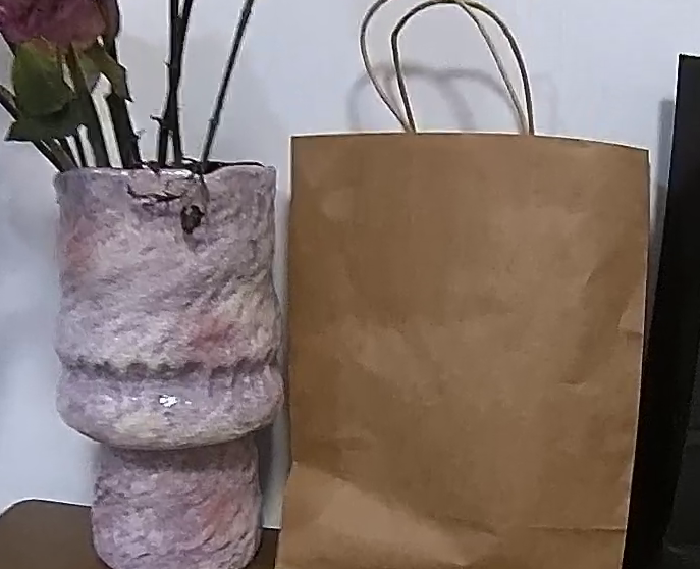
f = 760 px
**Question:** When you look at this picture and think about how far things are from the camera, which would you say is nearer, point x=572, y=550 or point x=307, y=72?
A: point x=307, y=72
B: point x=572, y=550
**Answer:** B

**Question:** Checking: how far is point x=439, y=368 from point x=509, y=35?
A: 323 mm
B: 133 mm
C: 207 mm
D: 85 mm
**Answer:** C

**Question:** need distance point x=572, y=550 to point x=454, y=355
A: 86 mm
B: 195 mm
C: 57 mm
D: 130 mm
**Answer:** D

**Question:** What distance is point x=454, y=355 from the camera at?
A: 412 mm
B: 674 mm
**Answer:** A

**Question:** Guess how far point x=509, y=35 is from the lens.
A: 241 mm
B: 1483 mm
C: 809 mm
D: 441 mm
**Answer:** D

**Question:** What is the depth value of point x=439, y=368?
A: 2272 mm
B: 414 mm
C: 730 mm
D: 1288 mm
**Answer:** B

